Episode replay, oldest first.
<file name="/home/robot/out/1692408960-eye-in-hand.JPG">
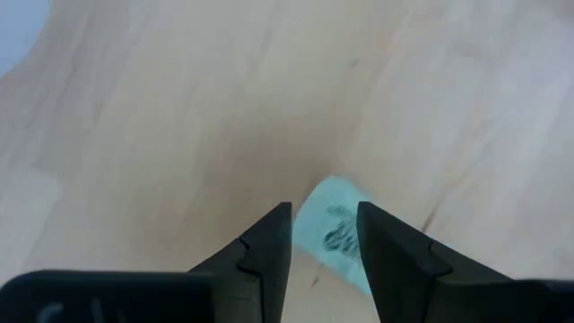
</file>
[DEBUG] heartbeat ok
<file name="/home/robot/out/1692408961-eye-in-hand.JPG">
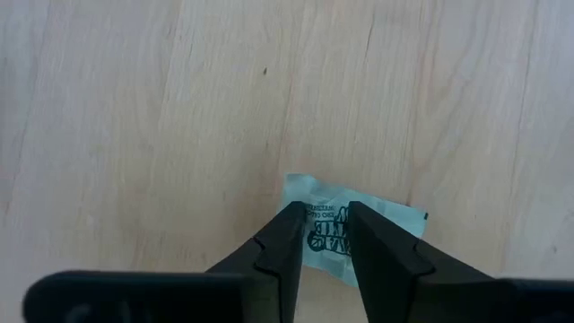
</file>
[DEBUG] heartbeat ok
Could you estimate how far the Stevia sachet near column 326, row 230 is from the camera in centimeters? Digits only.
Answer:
10.0
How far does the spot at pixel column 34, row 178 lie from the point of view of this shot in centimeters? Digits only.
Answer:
9.5
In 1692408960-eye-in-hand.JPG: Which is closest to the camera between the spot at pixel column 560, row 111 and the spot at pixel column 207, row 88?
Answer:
spot at pixel column 207, row 88
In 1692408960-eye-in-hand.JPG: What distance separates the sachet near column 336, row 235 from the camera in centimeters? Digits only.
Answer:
12.9
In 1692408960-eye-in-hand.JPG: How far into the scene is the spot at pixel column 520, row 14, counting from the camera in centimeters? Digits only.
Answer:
14.2
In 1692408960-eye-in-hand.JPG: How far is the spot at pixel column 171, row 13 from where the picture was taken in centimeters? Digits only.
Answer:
11.6
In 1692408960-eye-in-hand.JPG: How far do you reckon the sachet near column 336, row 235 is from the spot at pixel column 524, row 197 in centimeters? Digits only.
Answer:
10.0
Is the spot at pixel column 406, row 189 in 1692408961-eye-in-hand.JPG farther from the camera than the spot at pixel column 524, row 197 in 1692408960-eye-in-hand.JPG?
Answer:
No.
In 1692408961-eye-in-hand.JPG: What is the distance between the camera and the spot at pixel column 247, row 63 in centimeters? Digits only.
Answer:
9.8
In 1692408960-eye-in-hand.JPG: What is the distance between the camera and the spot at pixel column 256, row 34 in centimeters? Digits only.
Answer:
12.2
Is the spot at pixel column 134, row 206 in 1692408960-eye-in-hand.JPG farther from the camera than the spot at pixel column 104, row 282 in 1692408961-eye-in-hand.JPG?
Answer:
Yes.
